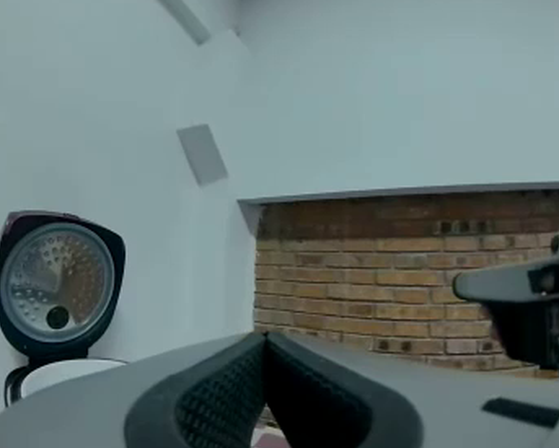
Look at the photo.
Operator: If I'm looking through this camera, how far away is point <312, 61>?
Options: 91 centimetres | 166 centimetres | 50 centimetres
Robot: 91 centimetres
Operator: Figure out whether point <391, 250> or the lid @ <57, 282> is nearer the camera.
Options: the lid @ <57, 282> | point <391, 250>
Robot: the lid @ <57, 282>
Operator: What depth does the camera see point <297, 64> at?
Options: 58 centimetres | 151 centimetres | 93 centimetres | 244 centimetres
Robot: 93 centimetres
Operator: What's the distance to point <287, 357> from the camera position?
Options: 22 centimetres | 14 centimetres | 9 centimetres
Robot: 9 centimetres
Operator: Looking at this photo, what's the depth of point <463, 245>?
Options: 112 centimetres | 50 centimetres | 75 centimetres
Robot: 75 centimetres
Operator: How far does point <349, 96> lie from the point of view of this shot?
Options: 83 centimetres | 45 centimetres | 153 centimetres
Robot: 83 centimetres
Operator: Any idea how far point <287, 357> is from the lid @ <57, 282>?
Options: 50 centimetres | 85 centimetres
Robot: 50 centimetres
